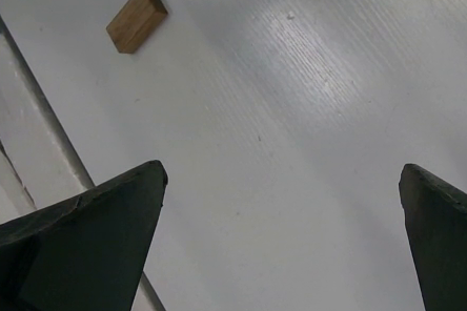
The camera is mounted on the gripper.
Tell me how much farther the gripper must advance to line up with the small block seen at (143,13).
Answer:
219 millimetres
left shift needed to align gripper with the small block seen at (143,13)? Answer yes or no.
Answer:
yes
